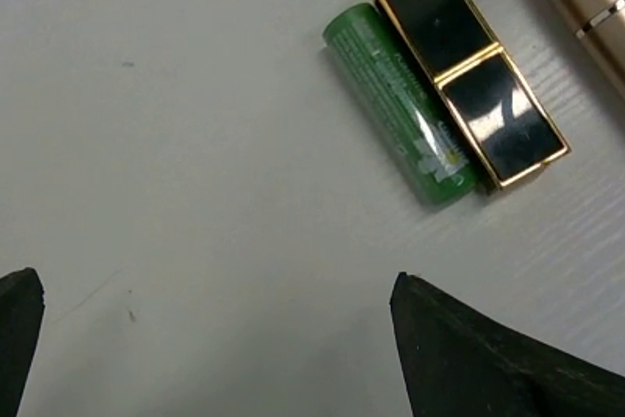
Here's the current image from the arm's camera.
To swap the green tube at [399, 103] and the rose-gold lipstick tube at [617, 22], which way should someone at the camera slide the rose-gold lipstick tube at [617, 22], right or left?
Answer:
left
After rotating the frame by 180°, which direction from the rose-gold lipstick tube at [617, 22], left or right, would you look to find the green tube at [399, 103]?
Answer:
right
